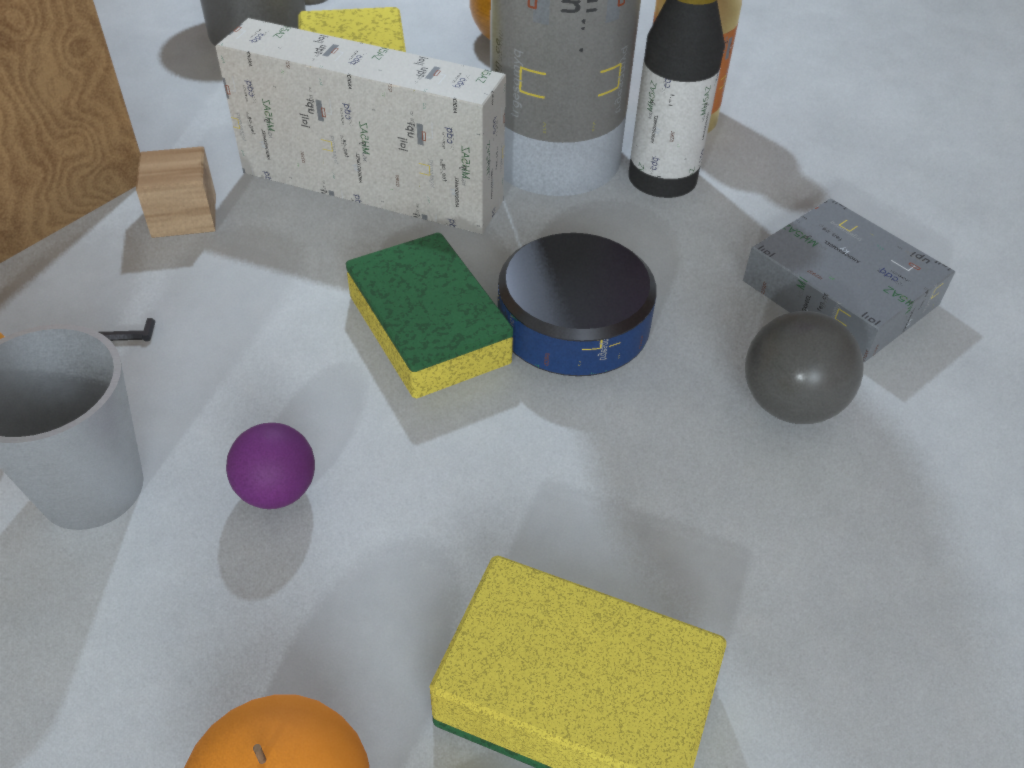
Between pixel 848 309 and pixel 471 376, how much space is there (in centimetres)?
20.5

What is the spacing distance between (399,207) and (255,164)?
0.332 ft

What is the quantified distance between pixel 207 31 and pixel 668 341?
45.3 centimetres

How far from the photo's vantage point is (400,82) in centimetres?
53.6

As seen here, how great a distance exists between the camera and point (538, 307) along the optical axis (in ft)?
1.626

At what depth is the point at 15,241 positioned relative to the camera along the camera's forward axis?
1.845 ft

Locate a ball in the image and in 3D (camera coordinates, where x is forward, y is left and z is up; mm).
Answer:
(804,367), at (453, -138, 8)

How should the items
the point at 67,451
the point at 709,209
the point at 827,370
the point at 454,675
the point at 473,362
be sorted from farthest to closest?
the point at 709,209
the point at 473,362
the point at 827,370
the point at 67,451
the point at 454,675

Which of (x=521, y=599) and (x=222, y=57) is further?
(x=222, y=57)

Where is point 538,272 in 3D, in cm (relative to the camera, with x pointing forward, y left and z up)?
(51.4, -1.4, 6.0)

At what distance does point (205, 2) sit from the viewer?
27.89 inches

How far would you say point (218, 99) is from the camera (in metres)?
0.684

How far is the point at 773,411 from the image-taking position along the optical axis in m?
0.473

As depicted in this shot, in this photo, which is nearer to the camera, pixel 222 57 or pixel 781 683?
pixel 781 683

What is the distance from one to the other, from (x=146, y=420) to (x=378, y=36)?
346 millimetres

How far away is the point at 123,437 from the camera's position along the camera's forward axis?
1.372 ft

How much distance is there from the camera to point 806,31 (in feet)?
2.531

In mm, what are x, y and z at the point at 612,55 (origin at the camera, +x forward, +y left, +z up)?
(555, -58, 190)
